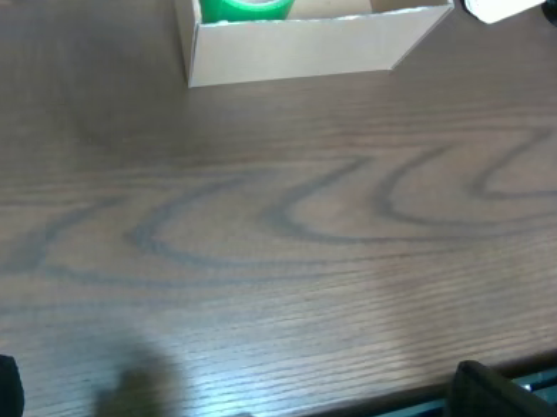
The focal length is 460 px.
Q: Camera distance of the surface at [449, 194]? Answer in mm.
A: 434 mm
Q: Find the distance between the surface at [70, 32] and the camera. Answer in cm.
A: 38 cm
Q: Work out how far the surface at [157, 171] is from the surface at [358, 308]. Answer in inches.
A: 8 in
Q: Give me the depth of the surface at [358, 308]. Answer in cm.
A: 39 cm
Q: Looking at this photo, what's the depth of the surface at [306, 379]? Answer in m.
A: 0.37 m
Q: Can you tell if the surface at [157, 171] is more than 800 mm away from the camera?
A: no
